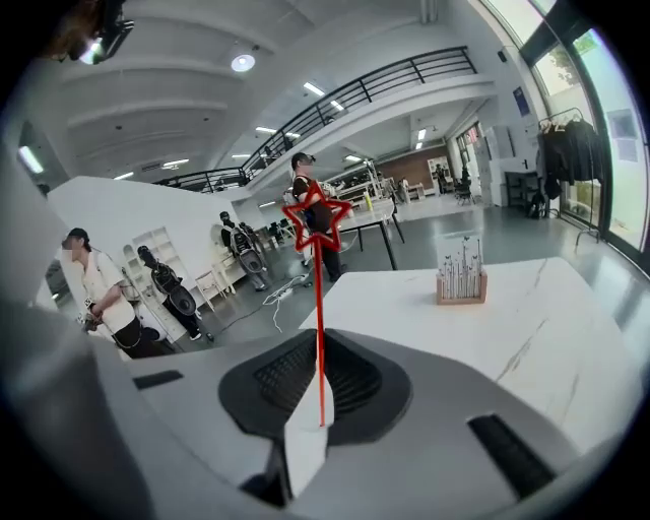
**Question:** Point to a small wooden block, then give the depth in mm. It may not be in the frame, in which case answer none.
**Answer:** x=462, y=301, 241 millimeters

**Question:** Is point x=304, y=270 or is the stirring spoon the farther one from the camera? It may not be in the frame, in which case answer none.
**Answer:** none

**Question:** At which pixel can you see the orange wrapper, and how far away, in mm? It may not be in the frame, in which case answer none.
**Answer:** none

